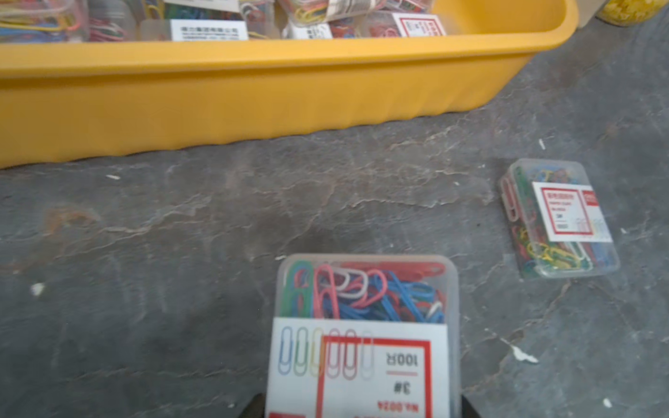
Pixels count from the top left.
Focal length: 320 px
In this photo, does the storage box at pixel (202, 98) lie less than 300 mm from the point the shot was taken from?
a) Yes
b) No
a
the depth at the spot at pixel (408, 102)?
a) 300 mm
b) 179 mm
b
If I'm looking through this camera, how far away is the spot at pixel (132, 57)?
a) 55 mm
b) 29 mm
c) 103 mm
c
